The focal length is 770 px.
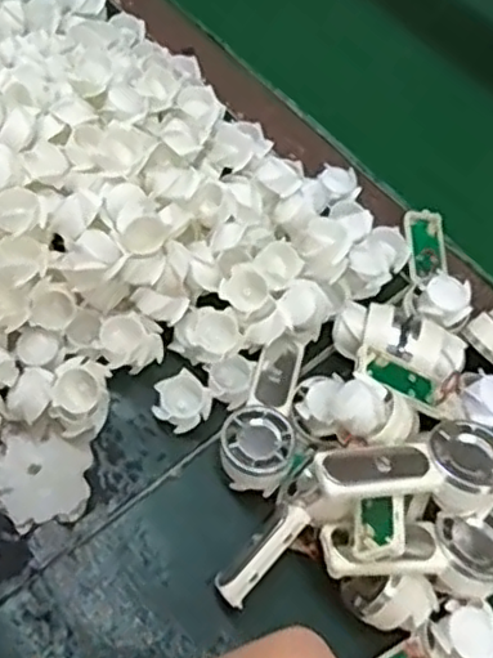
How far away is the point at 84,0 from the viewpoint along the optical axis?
1.860ft

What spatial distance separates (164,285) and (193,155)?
0.315 ft

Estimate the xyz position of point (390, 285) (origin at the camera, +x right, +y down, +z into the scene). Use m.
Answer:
(0.094, -0.030, 0.515)

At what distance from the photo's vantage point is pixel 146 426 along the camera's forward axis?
17.77 inches

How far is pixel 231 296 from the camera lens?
1.513 feet

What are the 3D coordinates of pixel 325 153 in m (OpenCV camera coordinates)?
(0.059, -0.133, 0.576)

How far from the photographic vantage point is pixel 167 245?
1.445ft

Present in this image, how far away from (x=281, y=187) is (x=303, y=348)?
0.105 m

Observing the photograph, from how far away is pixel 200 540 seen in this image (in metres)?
0.428

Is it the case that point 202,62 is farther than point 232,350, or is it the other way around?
point 202,62

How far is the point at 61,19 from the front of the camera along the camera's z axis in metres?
0.546

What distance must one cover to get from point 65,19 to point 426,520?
42.1 cm

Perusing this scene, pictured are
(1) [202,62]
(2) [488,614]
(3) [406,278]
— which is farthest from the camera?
(1) [202,62]

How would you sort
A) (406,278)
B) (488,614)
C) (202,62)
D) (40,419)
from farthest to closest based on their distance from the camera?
1. (202,62)
2. (406,278)
3. (40,419)
4. (488,614)

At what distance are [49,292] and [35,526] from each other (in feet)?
0.411

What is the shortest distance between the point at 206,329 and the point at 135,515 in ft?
0.354

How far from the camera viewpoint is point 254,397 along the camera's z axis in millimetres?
442

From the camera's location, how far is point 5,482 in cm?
42.8

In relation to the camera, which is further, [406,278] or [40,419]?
[406,278]

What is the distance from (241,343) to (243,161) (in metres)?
0.129

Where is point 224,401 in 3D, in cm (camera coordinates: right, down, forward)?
(-1.3, 4.0, 45.2)

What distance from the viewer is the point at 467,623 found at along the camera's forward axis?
0.396 metres

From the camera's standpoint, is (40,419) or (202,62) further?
(202,62)
